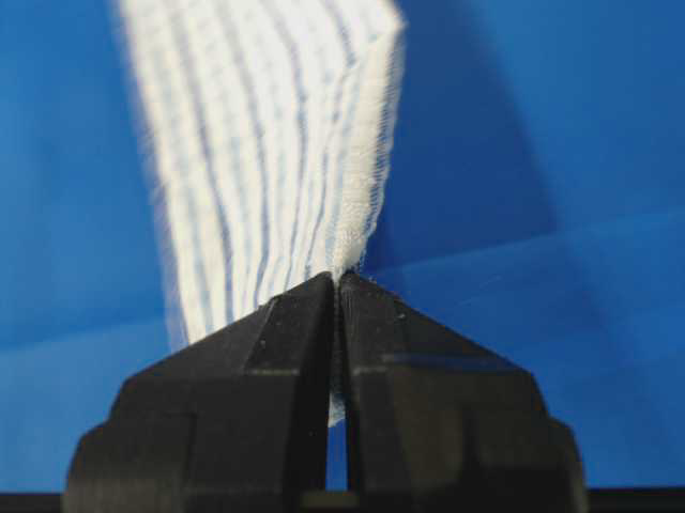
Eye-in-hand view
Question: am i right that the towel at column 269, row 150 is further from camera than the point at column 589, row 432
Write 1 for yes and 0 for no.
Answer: 1

